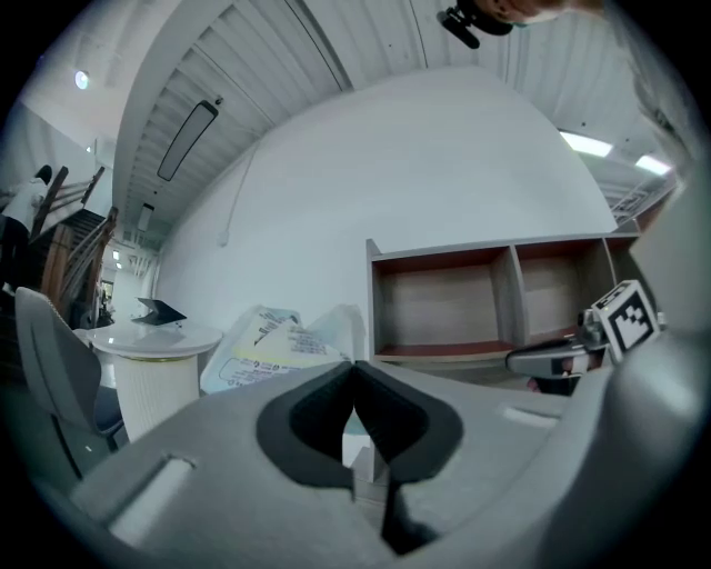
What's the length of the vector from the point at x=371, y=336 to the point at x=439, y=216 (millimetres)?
409 mm.

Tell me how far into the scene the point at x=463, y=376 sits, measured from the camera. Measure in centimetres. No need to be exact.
35 cm.

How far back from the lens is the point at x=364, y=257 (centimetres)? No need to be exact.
53 cm.

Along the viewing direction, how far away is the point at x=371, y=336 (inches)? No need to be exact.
13 in.

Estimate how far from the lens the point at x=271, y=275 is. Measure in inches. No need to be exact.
27 in.

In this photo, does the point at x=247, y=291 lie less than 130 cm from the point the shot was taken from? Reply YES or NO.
YES.

